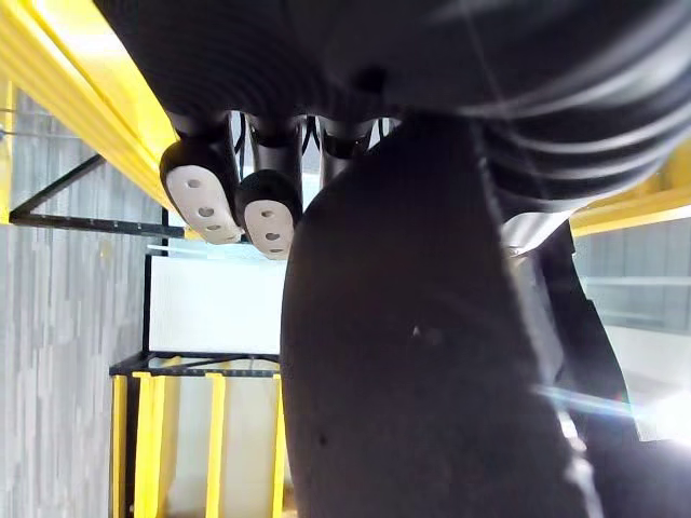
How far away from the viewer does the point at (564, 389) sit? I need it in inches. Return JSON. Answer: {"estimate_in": 4.9}
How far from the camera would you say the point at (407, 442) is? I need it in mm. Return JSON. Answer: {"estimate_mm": 61}
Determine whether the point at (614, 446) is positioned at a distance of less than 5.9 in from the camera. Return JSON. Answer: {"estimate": true}
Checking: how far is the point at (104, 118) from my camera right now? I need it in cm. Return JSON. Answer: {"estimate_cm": 29.0}
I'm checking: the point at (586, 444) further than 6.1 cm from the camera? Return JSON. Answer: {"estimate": true}
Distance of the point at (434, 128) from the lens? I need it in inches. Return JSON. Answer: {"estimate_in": 2.5}
